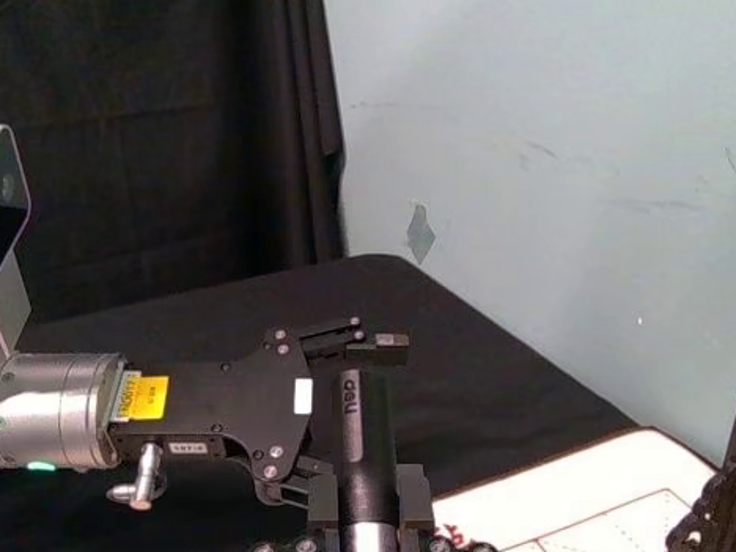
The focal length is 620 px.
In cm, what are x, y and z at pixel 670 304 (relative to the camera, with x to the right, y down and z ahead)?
(21.0, 2.0, 43.4)

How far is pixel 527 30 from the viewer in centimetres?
50.7

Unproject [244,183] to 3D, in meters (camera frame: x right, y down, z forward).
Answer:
(-0.183, -0.137, 0.913)

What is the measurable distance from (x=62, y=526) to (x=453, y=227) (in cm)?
45.4

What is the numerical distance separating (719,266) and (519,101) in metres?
0.22

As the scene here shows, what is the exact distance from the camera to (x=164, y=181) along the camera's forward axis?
0.85m

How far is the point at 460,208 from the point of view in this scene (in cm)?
64.4

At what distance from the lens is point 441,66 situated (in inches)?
24.65

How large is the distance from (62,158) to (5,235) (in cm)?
61.7

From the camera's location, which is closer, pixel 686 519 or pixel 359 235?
pixel 686 519

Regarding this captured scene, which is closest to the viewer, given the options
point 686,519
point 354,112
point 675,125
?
point 686,519

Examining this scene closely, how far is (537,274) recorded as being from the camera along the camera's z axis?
554mm

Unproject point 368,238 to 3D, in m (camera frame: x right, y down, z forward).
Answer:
(0.000, -0.052, 0.862)

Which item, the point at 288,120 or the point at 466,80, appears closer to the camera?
the point at 466,80

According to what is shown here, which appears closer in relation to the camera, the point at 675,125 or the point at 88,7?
the point at 675,125

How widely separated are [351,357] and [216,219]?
2.056 feet

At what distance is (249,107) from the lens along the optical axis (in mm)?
883

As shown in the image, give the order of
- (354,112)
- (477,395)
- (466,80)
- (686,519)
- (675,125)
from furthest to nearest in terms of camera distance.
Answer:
(354,112), (466,80), (477,395), (675,125), (686,519)

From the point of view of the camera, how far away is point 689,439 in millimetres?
436

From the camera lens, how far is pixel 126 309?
0.67 meters

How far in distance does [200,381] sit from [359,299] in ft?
1.16

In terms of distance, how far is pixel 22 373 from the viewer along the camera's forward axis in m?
0.29

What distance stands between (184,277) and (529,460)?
2.070 feet
